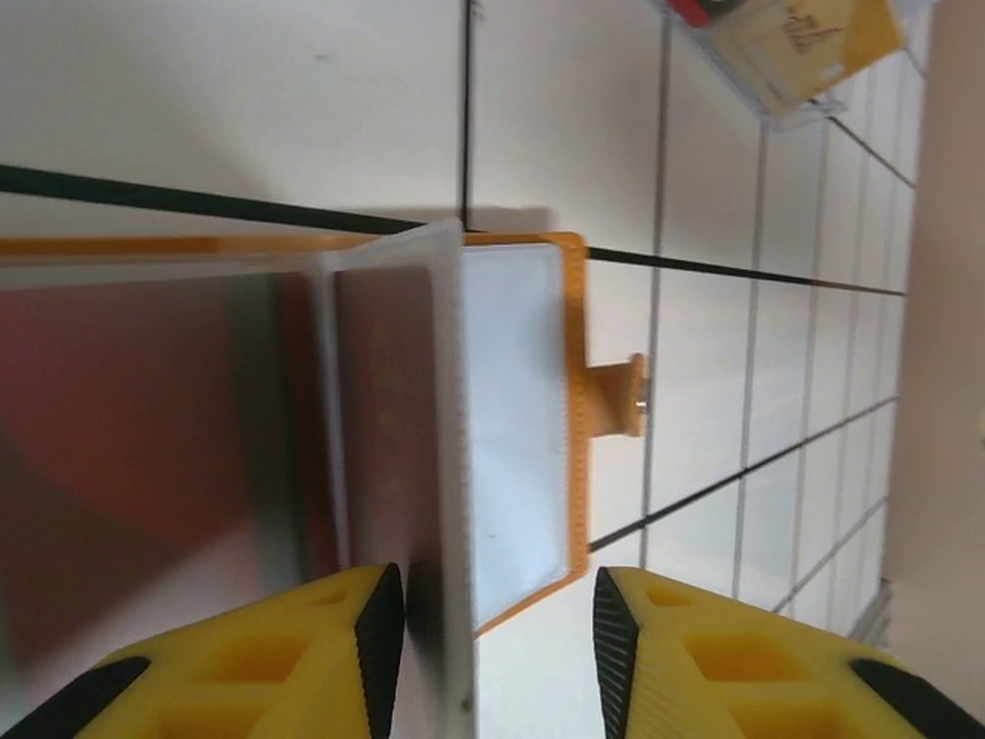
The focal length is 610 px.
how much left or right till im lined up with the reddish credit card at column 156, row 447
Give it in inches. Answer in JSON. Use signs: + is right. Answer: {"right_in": -2.3}
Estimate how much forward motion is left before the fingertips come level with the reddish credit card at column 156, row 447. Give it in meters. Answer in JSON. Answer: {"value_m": 0.016}
